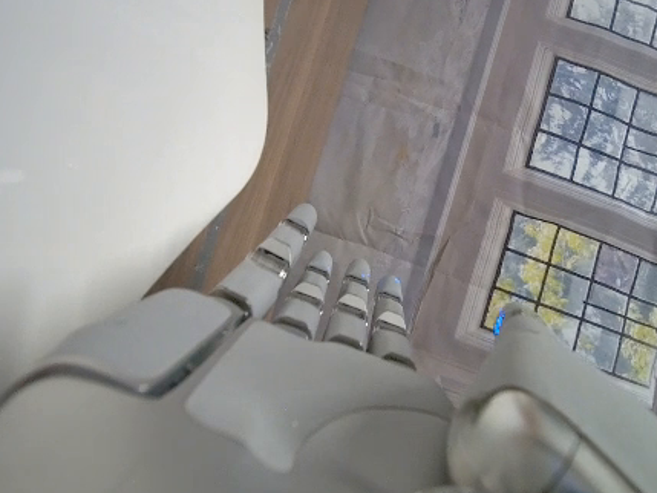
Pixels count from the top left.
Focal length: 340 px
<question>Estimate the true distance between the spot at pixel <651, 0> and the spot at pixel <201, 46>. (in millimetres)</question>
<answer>about 711 millimeters</answer>
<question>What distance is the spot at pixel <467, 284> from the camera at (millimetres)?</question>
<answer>about 470 millimeters</answer>
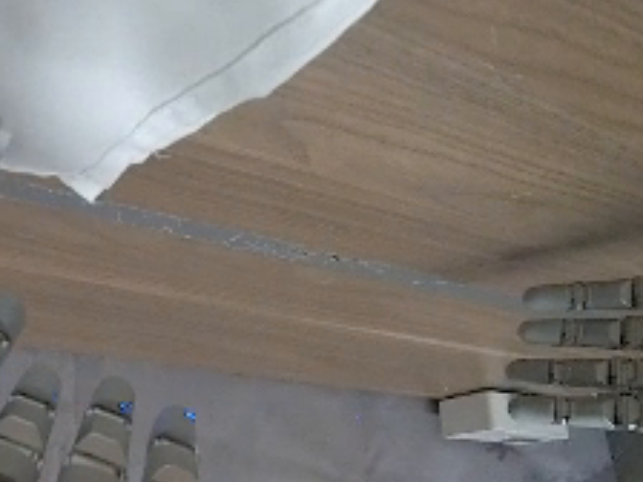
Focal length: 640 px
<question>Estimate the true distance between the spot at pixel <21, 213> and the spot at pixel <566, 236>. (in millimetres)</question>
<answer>about 324 millimeters</answer>
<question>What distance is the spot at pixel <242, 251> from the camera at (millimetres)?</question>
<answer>about 408 millimeters</answer>
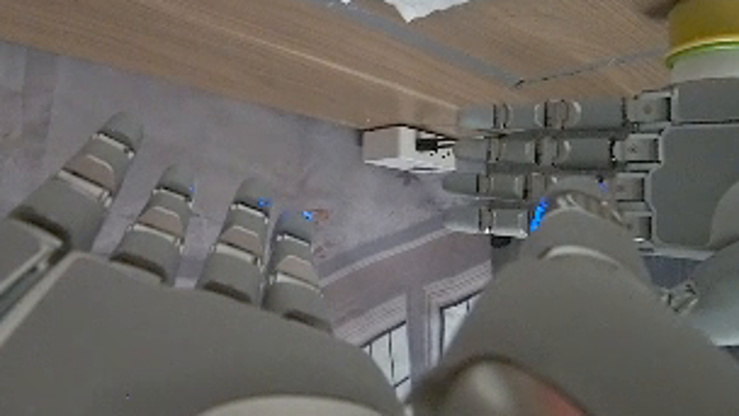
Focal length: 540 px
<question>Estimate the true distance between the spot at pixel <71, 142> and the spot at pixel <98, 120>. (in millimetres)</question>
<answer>about 37 millimeters</answer>
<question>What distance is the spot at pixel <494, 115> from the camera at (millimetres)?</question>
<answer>about 379 millimeters</answer>
